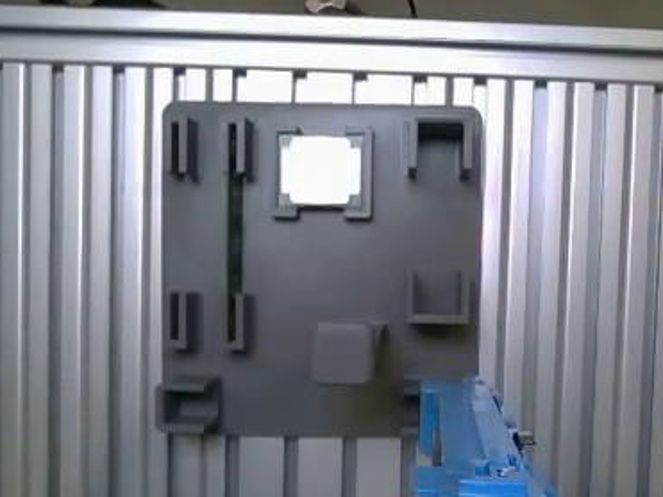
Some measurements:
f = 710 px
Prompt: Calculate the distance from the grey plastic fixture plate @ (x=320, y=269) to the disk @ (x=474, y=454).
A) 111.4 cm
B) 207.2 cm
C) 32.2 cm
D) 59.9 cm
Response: C

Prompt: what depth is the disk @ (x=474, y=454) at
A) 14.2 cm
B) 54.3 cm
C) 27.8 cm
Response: A

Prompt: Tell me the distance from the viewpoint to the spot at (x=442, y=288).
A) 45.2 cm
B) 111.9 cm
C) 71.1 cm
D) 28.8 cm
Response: A

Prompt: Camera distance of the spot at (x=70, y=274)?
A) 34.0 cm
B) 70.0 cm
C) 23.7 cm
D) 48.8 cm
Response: D

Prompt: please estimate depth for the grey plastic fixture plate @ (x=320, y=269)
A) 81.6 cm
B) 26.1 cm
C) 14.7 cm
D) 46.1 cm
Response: D

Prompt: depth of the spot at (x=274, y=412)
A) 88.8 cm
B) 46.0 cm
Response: B

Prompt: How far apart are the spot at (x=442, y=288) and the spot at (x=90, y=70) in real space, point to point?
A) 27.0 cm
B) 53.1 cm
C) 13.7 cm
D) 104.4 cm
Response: A

